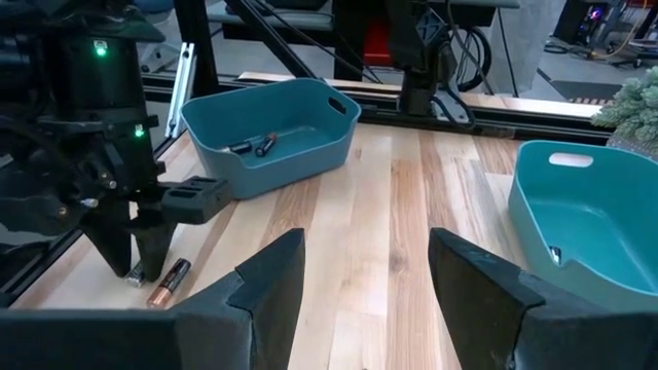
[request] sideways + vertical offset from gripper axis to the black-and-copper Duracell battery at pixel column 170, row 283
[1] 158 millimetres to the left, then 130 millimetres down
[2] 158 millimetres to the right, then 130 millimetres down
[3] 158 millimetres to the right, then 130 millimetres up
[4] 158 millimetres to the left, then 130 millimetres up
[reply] [1] 158 millimetres to the left, then 130 millimetres down
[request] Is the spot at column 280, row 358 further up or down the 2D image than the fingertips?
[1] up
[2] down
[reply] [2] down
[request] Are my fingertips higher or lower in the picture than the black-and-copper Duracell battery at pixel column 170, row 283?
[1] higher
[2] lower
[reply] [1] higher
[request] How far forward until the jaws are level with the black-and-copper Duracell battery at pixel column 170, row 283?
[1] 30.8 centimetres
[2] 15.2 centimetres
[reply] [2] 15.2 centimetres
